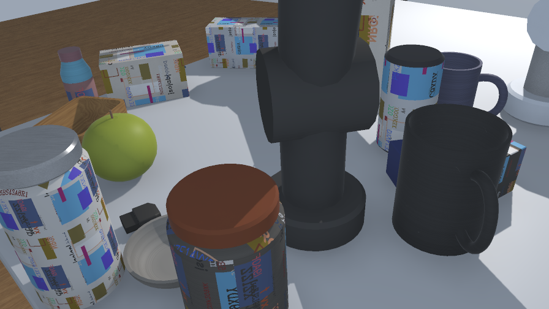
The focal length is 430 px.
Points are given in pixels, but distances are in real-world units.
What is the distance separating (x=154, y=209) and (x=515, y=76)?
0.620 m

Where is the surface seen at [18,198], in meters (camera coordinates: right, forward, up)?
(-0.171, 0.285, -0.030)

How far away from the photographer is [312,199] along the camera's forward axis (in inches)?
15.32

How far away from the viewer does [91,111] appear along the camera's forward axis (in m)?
0.608

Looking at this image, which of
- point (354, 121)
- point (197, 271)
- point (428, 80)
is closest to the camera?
point (197, 271)

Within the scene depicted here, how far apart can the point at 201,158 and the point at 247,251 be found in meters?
0.302

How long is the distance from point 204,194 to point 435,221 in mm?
210

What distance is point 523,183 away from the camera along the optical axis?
0.471 m

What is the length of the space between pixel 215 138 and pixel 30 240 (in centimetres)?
30.7

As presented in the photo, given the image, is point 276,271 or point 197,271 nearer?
point 197,271

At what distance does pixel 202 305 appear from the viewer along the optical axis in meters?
0.280

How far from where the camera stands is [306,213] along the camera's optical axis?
1.285ft

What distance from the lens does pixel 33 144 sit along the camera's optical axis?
0.306 meters

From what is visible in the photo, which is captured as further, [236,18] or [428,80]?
[236,18]

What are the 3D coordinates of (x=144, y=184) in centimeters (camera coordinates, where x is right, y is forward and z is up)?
(-15.2, 50.1, -3.6)

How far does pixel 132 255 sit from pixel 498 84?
46.1cm

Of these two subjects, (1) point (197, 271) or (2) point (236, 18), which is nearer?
(1) point (197, 271)

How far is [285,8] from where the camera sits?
0.969 feet

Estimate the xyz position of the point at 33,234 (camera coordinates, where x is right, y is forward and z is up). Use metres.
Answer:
(-0.171, 0.301, -0.057)

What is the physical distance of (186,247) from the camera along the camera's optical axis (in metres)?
0.259

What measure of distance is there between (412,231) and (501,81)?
0.836 feet

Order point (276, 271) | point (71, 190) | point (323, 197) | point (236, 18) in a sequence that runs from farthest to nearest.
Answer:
point (236, 18) → point (323, 197) → point (71, 190) → point (276, 271)

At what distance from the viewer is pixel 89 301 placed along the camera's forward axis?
0.349 m
